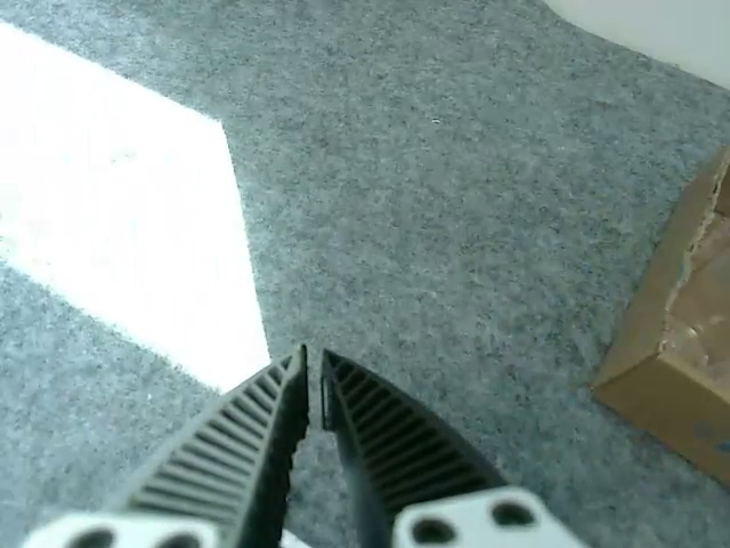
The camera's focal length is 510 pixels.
Question: Please identify which of the spot at pixel (x=658, y=226) and the spot at pixel (x=293, y=518) is nearest the camera. Reply in plain English.
Answer: Looks like the spot at pixel (x=293, y=518).

Question: Depth-wise, which is further back, the spot at pixel (x=169, y=192) or the spot at pixel (x=233, y=490)? Reply in plain English.
Answer: I think the spot at pixel (x=169, y=192).

Question: Estimate depth: the spot at pixel (x=308, y=227). In mm, please. Reply in plain English.
Answer: It's about 272mm away.

Question: camera to the spot at pixel (x=347, y=187) distance pls
In mm, please. Reply in plain English.
Answer: 287mm or so.

Question: Check whether the distance from the camera to the spot at pixel (x=696, y=321) exceeds 200mm. Reply YES or NO.
Answer: YES.

Question: Measure how far the spot at pixel (x=696, y=321) and the spot at pixel (x=658, y=226) are from each other. In mm, please. Reply in plain English.
Answer: That's roughly 61mm.

